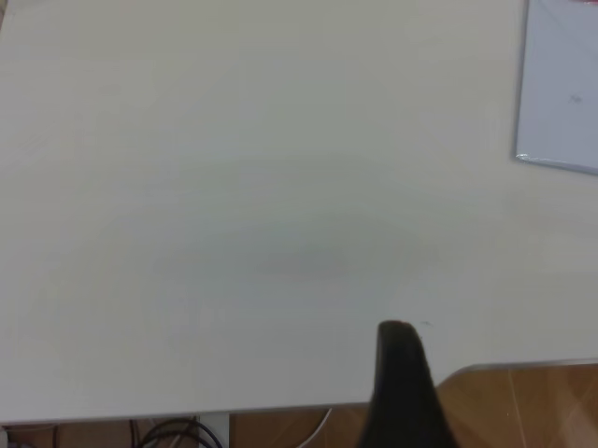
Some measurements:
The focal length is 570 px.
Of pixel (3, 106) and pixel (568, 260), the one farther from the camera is pixel (3, 106).
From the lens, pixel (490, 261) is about 48.9cm away.
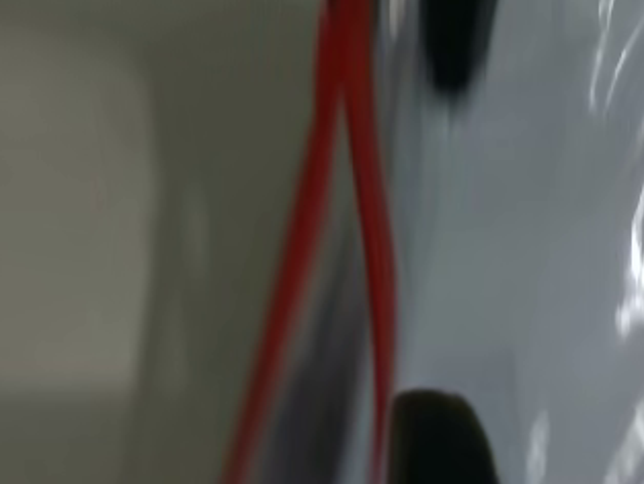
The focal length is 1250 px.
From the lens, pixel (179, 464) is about 28.2cm away.
